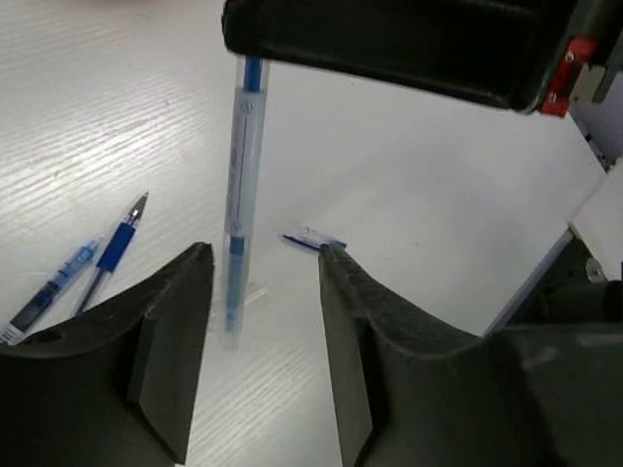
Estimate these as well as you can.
### Forward gap along the gripper's pointing direction between gripper tips and the dark blue grip seen at <122, 236>? (in inches) Tell me briefly.
2.8 inches ahead.

### Forward gap along the gripper's pointing direction between gripper tips and the blue pen seen at <18, 329>? (in inches) Tell me briefly.
0.5 inches ahead.

### Quick one: is the blue pen seen at <18, 329> leftward of the tool tip? (Y/N)
Y

### Is the dark blue grip seen at <122, 236> leftward or rightward of the gripper? Tell me briefly.
Left, no doubt.

